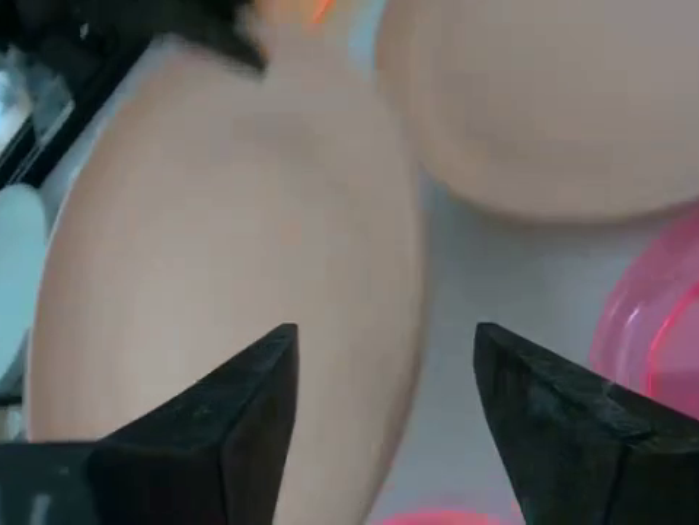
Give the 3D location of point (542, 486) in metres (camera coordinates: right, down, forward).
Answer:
(0.033, 0.038, 0.079)

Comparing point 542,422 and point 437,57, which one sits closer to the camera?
point 542,422

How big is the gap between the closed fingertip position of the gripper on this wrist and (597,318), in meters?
0.103

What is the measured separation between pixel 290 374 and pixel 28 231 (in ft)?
1.340

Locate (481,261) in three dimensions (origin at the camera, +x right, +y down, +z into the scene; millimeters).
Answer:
(56, 0, 201)

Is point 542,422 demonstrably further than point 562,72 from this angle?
No

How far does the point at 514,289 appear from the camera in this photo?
0.627 feet

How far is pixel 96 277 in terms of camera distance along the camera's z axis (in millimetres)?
203

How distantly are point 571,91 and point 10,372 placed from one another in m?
0.402

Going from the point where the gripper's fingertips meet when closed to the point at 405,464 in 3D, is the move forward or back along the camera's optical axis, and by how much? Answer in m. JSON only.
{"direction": "forward", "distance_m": 0.087}

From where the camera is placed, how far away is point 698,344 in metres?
0.153

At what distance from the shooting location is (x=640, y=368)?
0.524ft

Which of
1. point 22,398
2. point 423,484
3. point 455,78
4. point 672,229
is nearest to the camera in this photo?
point 672,229

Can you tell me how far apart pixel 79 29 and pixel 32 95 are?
0.293 ft

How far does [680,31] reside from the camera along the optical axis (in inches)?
7.21

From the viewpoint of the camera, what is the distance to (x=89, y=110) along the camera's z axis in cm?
42.0

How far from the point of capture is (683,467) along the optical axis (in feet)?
0.163

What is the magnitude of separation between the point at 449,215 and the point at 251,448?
0.165m

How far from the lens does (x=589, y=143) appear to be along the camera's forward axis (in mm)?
191

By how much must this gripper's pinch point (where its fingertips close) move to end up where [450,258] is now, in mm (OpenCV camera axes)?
(34, -22, 100)

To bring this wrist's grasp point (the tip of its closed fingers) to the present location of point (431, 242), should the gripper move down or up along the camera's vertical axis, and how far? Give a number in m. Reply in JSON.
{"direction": "up", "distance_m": 0.029}

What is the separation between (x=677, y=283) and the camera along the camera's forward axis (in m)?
0.161

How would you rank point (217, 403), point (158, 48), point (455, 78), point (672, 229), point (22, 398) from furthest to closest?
1. point (158, 48)
2. point (22, 398)
3. point (455, 78)
4. point (672, 229)
5. point (217, 403)

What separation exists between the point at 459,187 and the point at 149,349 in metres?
0.148

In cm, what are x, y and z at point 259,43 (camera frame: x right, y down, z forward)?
(-3.1, -7.5, 16.2)

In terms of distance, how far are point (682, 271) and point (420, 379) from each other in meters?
0.105
